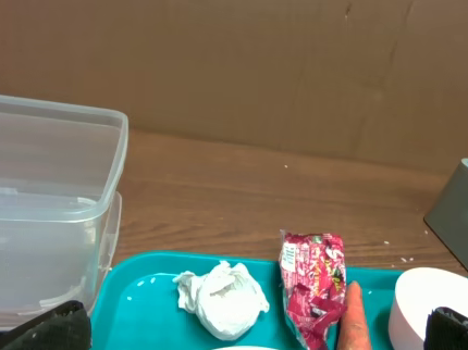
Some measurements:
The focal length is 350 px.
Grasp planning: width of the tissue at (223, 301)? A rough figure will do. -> Close to 6 cm.
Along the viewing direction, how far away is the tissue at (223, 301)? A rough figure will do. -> 28 cm from the camera.
